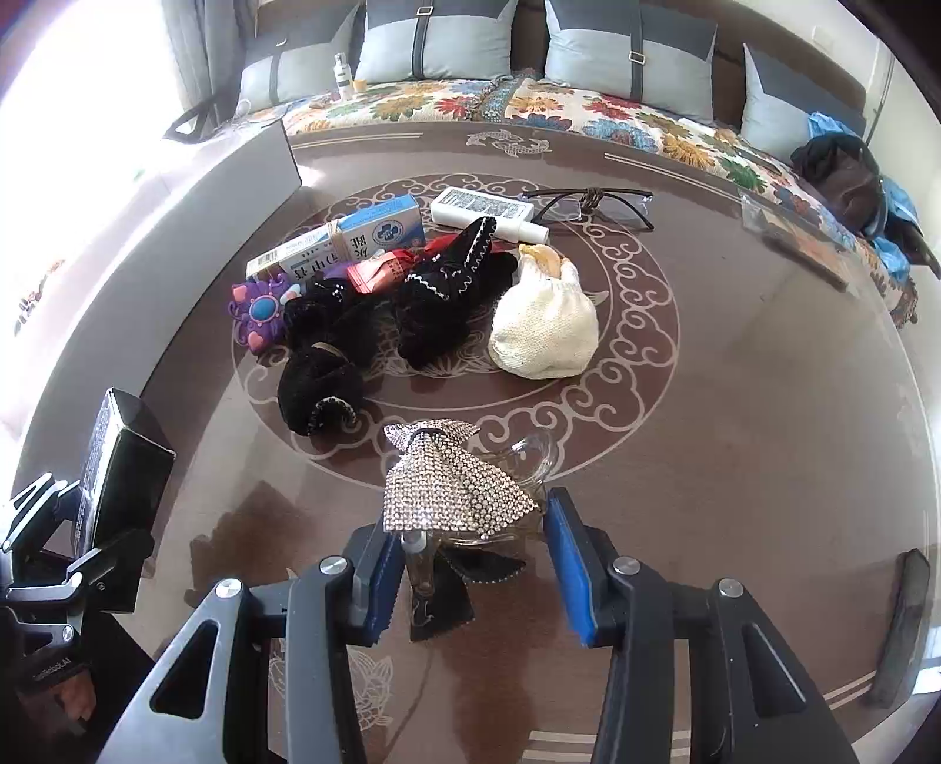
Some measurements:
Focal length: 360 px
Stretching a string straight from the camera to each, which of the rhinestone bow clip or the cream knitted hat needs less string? the rhinestone bow clip
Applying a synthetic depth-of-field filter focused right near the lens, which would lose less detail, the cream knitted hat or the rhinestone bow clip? the rhinestone bow clip
